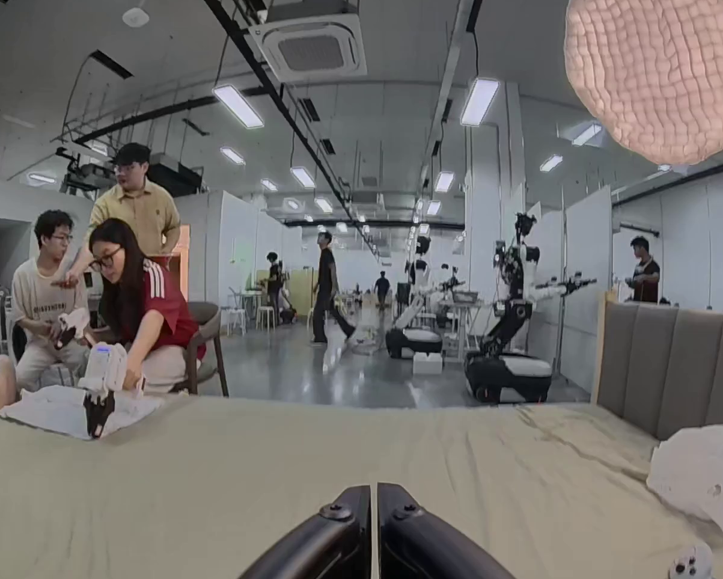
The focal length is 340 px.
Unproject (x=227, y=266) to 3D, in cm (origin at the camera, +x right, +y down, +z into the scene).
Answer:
(-268.1, -52.1, 656.5)

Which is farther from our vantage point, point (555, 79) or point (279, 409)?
point (555, 79)

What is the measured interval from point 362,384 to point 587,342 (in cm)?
210.7

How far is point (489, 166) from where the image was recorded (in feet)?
19.308

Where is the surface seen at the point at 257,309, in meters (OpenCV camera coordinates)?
(-2.123, 0.380, 6.782)

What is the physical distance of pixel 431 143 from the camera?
679.1 centimetres

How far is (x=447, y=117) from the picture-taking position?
6188 mm

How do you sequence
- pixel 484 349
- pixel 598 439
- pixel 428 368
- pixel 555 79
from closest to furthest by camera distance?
pixel 598 439, pixel 484 349, pixel 428 368, pixel 555 79

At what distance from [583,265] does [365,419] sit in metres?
2.740

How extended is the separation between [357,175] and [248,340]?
182.57 inches

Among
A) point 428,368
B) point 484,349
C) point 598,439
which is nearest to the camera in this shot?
point 598,439

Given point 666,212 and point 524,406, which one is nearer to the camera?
point 524,406

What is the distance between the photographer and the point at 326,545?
6.2 centimetres

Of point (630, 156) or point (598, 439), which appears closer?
point (598, 439)

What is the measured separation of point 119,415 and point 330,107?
714.7 cm

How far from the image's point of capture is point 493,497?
49.1 cm

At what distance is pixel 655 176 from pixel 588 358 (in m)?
6.089

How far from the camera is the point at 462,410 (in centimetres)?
96.4

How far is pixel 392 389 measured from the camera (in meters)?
2.879

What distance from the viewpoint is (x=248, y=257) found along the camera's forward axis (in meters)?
7.091

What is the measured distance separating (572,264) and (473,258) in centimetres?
290.9

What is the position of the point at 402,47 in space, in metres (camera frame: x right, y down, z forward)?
(0.600, -3.982, 4.721)

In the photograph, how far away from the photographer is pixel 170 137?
20.914ft
